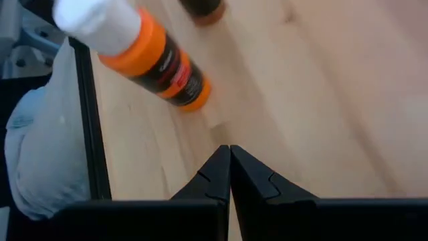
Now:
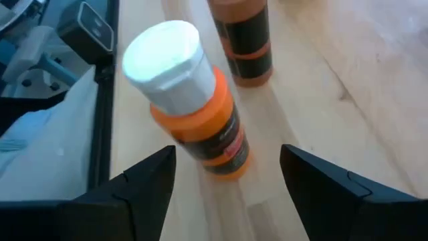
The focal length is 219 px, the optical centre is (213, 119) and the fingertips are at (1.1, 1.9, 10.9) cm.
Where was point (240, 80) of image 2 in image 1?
[196, 20]
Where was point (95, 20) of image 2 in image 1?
out of view
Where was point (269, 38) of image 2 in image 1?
out of view
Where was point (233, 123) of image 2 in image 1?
[171, 58]
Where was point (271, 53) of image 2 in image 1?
out of view
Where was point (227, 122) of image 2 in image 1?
[162, 56]
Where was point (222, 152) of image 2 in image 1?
[170, 83]
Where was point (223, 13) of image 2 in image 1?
out of view
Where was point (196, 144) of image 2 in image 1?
[143, 79]
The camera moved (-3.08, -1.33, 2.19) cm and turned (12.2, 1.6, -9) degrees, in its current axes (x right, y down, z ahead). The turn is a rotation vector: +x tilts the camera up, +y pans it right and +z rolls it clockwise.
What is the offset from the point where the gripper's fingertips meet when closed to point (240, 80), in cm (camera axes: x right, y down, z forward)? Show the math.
In image 1: (196, 20)
Lens distortion: small
Corrected for the turn = (196, 20) rotated by (-12.2, -1.6, 9) degrees = (202, 70)
Parallax in x = 202 − 240 = -38 px
Pixels from centre = 202 − 213 = -11 px
Depth = (focal length × move right − pixels from centre × move ahead) ÷ parallax = (219 × (-3.08) − (-11) × 2.19) ÷ (-38) = (-674.52 − (-24.09)) ÷ (-38) = -650.43 ÷ (-38) = 17.1 cm
Right of the camera = (x − centre x) × depth ÷ focal length = (240 − 213) × 17.1 ÷ 219 = 2.1 cm
Down from the camera = (y − centre y) × depth ÷ focal length = (80 − 119) × 17.1 ÷ 219 = -3.0 cm
From the fingertips = (right, down, depth) − fingertips = (2.1, -3.0, 17.1) − (1.1, 1.9, 10.9) = (1.0, -4.9, 6.2) cm
Between the fingers? no
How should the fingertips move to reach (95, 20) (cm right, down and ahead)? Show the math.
In image 1: out of view, so can't triangulate
Estimated depth ≈ 22.6 cm
Right of the camera ≈ -12.3 cm
Down from the camera ≈ -10.4 cm
From the fingertips = (right, down, depth) − fingertips = (-12.3, -10.4, 22.6) − (1.1, 1.9, 10.9) = (-13.4, -12.3, 11.7) cm
Between the fingers? no
